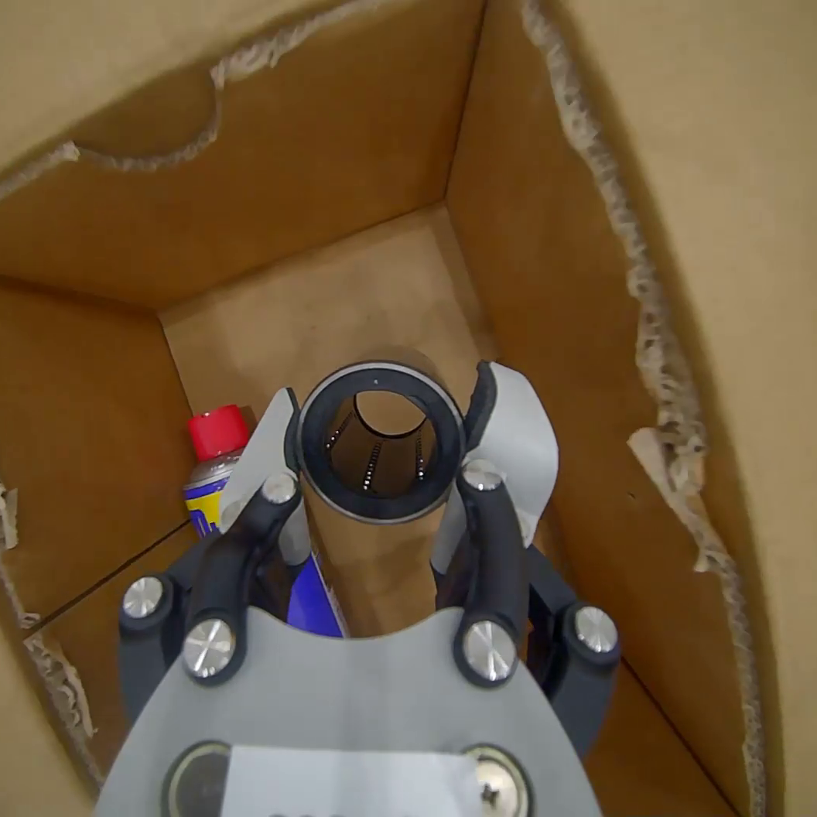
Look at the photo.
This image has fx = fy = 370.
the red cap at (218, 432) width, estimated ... 3.2 centimeters
